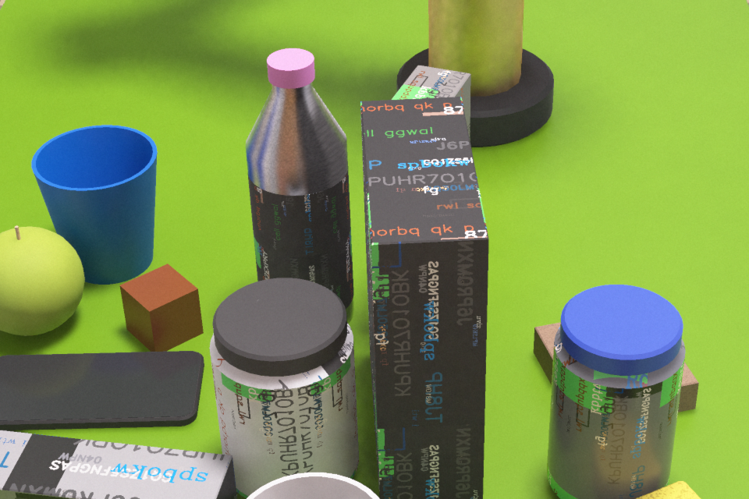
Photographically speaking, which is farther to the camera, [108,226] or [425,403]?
[108,226]

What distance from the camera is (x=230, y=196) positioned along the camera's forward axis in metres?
1.16

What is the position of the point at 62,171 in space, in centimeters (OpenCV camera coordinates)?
(-23.3, -5.8, 106.8)

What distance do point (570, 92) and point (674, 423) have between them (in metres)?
0.51

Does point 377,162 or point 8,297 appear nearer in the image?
point 377,162

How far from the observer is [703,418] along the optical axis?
926 millimetres

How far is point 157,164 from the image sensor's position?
3.931 ft

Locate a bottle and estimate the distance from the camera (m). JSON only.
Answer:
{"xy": [299, 182], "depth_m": 0.927}

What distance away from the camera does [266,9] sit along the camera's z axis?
143.3cm

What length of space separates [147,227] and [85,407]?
167mm

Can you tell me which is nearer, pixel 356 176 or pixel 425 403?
pixel 425 403

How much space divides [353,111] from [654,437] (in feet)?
1.74

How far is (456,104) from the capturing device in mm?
865

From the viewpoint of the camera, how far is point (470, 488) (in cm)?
85.4

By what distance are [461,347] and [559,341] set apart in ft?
0.21

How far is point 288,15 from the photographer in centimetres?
142.0

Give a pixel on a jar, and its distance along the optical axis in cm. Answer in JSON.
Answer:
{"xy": [285, 382], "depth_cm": 80.8}

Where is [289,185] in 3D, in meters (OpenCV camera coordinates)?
(-0.055, -0.041, 0.928)

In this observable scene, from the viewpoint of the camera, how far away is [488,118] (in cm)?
118.7
